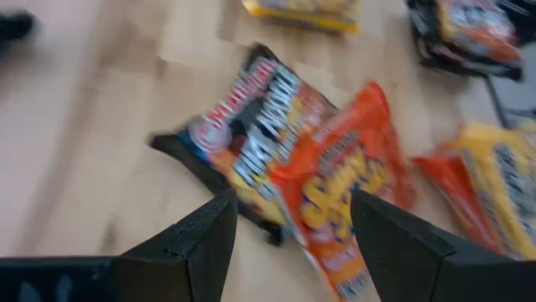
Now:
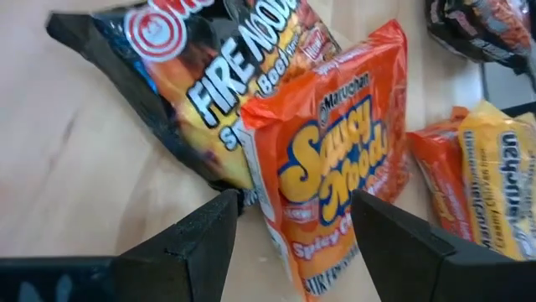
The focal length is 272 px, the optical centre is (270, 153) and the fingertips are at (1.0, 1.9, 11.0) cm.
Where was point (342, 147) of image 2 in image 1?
[343, 184]
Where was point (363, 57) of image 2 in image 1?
[349, 119]
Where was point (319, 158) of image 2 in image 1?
[326, 196]
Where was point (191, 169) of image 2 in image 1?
[243, 216]
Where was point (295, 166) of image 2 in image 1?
[309, 205]
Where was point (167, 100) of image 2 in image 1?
[221, 173]
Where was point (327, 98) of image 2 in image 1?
[325, 155]
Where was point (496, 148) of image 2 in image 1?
[492, 159]
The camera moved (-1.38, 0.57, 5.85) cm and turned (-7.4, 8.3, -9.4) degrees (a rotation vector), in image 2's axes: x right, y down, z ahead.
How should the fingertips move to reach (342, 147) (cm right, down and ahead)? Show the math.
Match in image 1: (343, 184)
Lens distortion: small
Without the rotation = (343, 184) rotated by (7.4, -8.3, 9.4) degrees = (299, 156)
Shift in x = 299 − 342 = -43 px
Pixels from centre = 299 − 270 = 29 px
Depth = (focal length × move right − pixels from centre × move ahead) ÷ shift = (272 × (-1.38) − 29 × 5.85) ÷ (-43) = (-375.36 − 169.65) ÷ (-43) = -545.01 ÷ (-43) = 12.7 cm
Right of the camera = (x − centre x) × depth ÷ focal length = (342 − 270) × 12.7 ÷ 272 = 3.4 cm
Down from the camera = (y − centre y) × depth ÷ focal length = (147 − 153) × 12.7 ÷ 272 = -0.3 cm
From the fingertips = (right, down, depth) − fingertips = (3.4, -0.3, 12.7) − (1.0, 1.9, 11.0) = (2.4, -2.2, 1.7) cm
Would closing now pinch that exact spot? no
